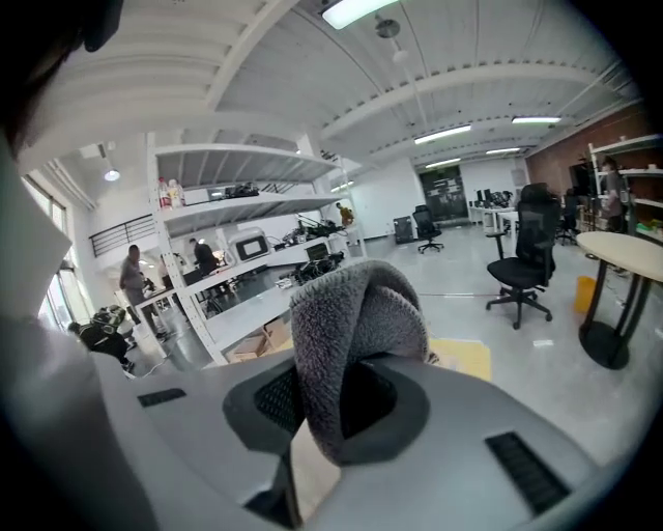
The depth at the folded cloth located at (352, 328) is 5.5 centimeters.
From where the picture was taken, the point at (408, 137) is about 292.4 centimeters away.
The point at (232, 242) appears at a camera distance of 104.9 centimeters.
The distance of the point at (232, 242) from the folded cloth located at (352, 328) is about 125.8 centimeters.
